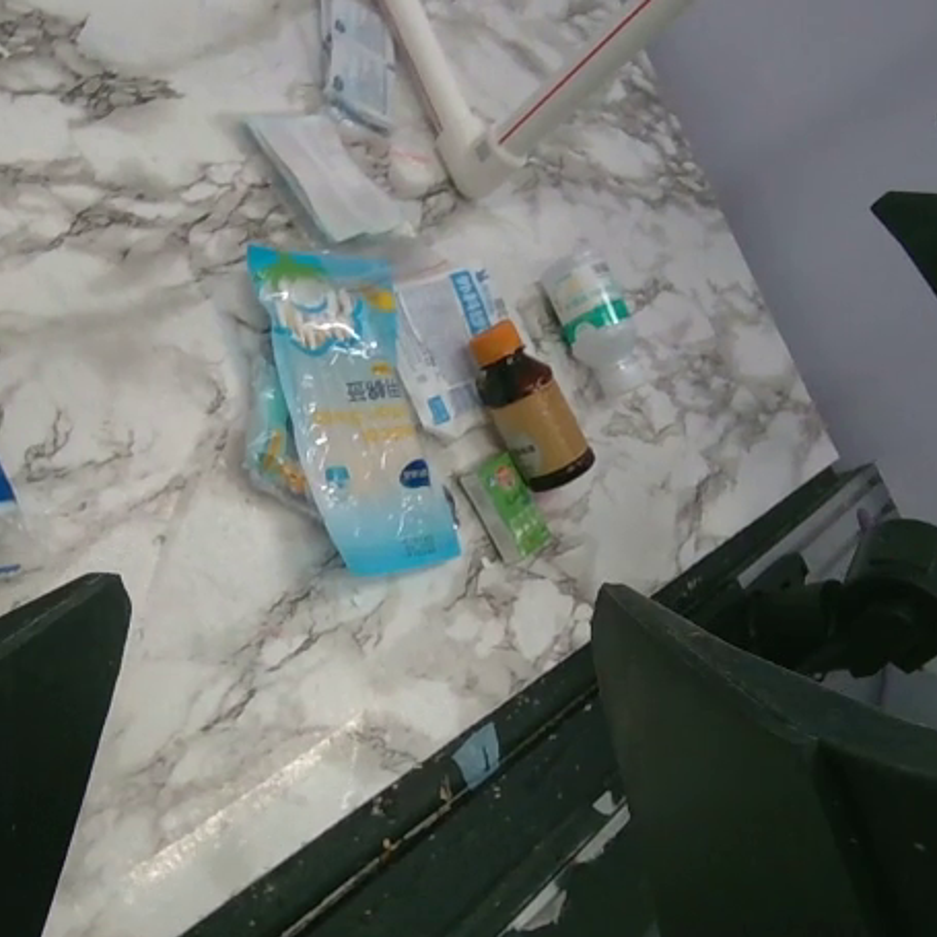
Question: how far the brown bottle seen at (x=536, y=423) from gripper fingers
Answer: 33.4 centimetres

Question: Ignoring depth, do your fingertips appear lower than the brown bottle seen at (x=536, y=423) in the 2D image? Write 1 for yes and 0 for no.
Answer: 1

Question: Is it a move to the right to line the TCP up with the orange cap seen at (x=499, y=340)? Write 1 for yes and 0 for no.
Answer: 1

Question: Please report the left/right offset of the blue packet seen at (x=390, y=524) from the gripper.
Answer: 0.9 centimetres right

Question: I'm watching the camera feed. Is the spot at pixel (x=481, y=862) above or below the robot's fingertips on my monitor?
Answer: below

